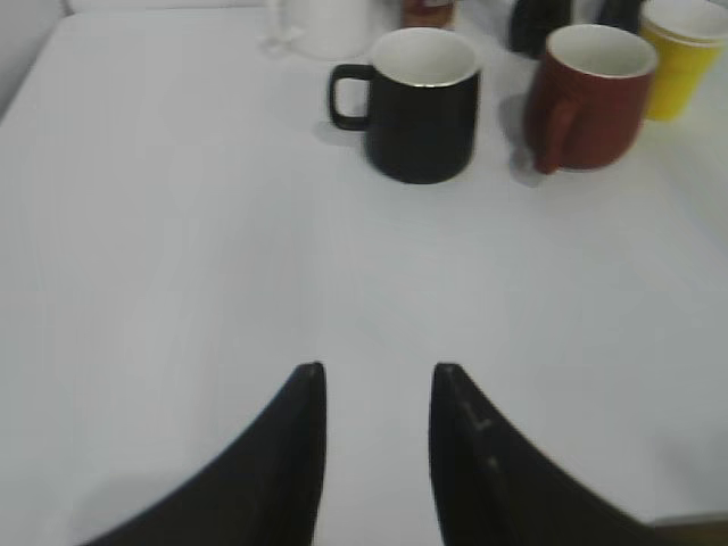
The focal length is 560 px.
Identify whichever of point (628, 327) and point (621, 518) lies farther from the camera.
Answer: Point (628, 327).
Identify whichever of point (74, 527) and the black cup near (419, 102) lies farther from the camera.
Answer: The black cup near (419, 102).
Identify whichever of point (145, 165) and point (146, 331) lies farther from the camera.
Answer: Point (145, 165).
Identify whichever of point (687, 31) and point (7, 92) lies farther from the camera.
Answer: Point (7, 92).
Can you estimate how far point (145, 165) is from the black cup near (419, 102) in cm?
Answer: 22.3 centimetres.
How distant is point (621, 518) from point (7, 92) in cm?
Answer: 64.8 centimetres.
